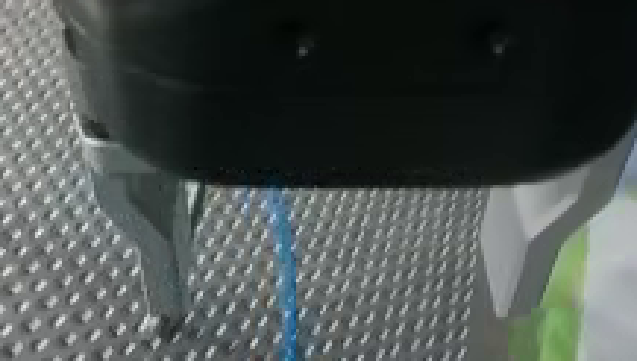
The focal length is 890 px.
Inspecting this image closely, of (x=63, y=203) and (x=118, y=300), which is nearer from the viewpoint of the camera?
(x=118, y=300)

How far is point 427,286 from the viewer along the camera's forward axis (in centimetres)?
58.7

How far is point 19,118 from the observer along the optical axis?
1.955ft

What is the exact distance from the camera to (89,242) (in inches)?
20.44

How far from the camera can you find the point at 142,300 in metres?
0.49

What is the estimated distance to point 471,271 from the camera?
617 millimetres

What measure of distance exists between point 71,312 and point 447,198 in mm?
324

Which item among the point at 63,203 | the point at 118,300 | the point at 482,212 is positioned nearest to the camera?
the point at 118,300

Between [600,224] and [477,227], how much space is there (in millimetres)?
131

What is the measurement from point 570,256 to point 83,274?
0.37 metres

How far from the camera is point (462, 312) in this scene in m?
0.58

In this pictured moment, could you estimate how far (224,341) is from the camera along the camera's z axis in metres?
0.49

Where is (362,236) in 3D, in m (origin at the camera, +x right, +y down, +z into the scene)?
(0.030, 0.038, 0.612)

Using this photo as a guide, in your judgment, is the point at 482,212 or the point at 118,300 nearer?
the point at 118,300

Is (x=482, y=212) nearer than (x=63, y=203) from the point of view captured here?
No

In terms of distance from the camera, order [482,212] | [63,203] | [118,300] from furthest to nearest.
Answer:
[482,212] → [63,203] → [118,300]

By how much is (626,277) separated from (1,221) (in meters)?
0.45

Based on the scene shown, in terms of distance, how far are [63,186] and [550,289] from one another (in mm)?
339

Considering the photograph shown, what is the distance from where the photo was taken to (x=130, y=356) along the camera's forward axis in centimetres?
45.5

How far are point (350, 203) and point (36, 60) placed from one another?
255 mm

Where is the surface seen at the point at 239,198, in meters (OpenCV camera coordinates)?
(-0.053, 0.012, 0.600)

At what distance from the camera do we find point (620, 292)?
2.175 feet

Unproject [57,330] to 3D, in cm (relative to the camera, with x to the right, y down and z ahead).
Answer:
(-13.6, 7.8, 45.3)
